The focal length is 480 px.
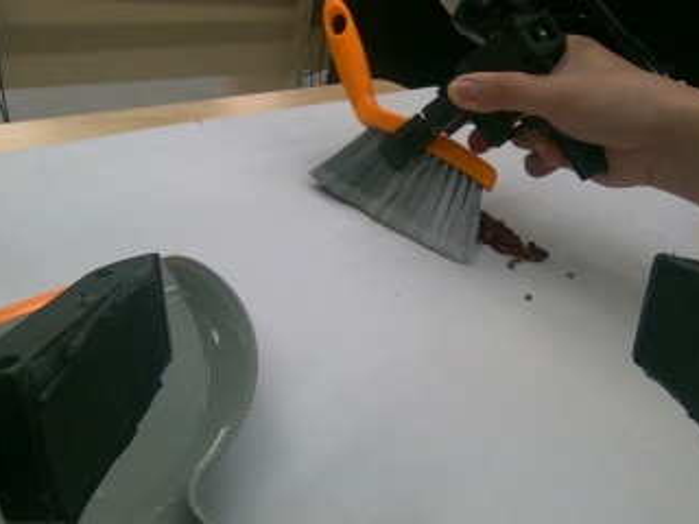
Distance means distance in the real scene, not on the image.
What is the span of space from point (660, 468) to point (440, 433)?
10.5 cm

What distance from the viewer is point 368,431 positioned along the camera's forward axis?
0.691ft

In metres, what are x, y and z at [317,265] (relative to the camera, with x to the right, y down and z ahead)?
(-0.020, 0.002, 0.304)

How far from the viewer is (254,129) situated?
46.7 centimetres

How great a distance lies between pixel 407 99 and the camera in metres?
0.639

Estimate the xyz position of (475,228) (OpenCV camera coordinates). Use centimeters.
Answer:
(9.1, -2.4, 34.3)

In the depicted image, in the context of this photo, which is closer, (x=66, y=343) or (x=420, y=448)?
(x=66, y=343)

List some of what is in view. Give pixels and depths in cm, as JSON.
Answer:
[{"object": "brush", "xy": [407, 180], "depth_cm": 35.7}, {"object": "white bench", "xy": [219, 184], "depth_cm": 36.8}, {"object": "dustpan", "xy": [184, 418], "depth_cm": 19.8}]

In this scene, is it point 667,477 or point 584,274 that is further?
point 584,274

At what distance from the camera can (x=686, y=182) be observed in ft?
0.917

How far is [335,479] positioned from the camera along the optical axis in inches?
7.45

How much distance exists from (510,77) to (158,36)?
1488 mm

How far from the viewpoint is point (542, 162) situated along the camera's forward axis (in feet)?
1.094

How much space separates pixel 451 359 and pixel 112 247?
20.8 centimetres

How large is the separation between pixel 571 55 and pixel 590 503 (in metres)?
0.251

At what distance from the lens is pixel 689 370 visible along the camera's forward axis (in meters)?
0.080

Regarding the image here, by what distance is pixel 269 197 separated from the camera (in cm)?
36.3

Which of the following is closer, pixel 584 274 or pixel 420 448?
pixel 420 448
